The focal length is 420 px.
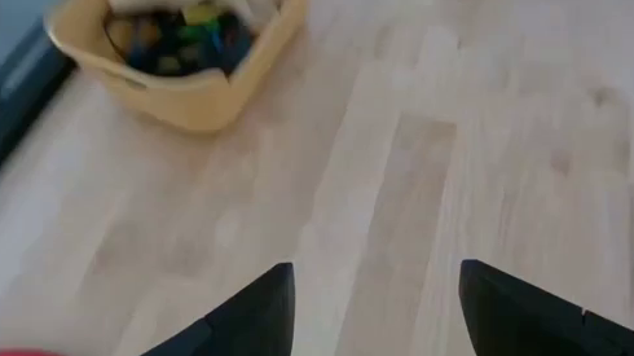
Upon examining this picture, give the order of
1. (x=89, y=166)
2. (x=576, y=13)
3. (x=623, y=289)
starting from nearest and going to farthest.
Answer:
(x=623, y=289) < (x=89, y=166) < (x=576, y=13)

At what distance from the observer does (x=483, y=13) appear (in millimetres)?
406

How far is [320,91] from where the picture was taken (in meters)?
0.37

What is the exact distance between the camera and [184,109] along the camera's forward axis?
1.036ft

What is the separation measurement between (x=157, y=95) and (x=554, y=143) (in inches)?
12.06

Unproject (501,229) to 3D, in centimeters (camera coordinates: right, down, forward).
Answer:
(13.4, 3.8, 29.6)

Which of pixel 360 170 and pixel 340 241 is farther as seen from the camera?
pixel 360 170

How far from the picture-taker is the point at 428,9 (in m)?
0.41

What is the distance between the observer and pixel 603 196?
30.5 centimetres

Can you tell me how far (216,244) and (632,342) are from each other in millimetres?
273

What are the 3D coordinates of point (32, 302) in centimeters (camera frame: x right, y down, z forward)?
(-19.4, 8.5, 28.9)

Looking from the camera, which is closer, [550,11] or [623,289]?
[623,289]

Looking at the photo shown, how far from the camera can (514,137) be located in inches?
13.19

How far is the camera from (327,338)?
26.6 cm

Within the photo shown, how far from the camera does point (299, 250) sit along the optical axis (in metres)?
0.30

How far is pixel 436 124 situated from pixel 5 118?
0.35m

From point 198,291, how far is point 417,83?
0.809 feet
